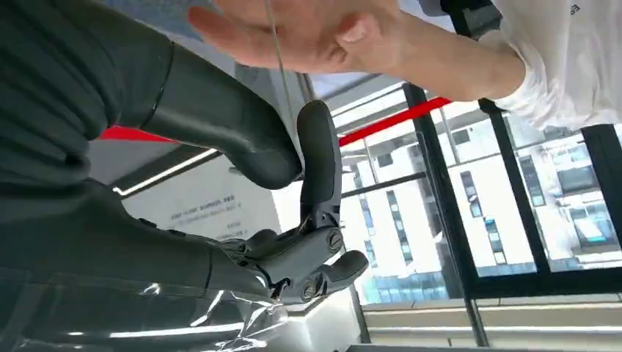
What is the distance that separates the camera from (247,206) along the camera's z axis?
324.4 cm

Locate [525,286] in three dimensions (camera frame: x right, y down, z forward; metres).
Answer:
(1.978, 1.001, 2.905)

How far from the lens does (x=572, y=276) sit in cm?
274.3

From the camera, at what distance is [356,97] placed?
3391 millimetres

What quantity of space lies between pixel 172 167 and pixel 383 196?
2.621m

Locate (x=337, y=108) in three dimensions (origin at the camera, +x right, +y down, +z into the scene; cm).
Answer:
(28.8, -77.1, 349.1)

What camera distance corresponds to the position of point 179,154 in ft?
12.709

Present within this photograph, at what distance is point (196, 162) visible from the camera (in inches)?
148.24

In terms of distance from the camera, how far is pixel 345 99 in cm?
345.3

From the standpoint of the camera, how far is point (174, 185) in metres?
3.745

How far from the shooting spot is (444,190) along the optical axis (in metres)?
3.172

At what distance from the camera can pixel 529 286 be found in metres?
2.890

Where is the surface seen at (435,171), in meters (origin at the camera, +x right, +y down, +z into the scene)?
(1.252, -0.064, 3.208)
